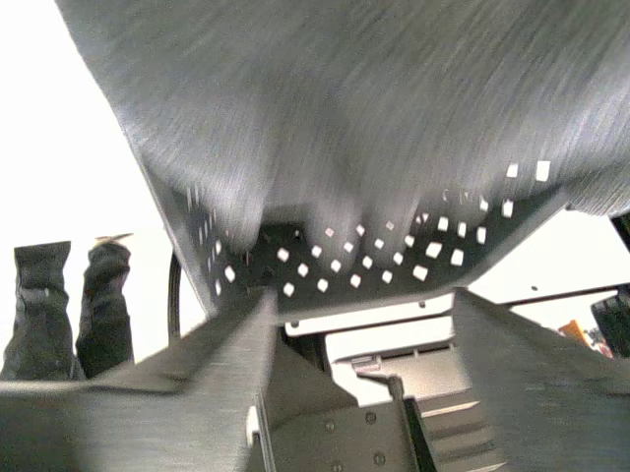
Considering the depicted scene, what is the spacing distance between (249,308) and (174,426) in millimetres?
37

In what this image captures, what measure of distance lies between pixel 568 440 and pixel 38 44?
0.148 m

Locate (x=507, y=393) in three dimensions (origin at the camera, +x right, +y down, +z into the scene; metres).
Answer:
(0.038, 0.032, 0.078)

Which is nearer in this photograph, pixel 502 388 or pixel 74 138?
pixel 502 388

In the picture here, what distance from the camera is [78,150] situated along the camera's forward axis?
0.135 m

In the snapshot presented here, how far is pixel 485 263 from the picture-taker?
210 mm

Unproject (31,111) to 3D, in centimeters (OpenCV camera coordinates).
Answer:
(-9.1, -3.9, 11.8)

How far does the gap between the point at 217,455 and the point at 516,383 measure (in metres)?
0.059

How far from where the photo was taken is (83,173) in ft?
0.477

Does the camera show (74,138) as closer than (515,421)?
No

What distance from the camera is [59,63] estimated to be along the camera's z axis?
10.7 cm

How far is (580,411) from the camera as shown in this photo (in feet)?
0.194

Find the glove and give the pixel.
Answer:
[346, 99]

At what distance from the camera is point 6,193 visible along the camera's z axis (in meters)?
0.145

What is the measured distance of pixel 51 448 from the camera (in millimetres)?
36

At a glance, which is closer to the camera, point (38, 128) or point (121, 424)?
point (121, 424)

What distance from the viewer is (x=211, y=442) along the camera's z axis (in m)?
0.066
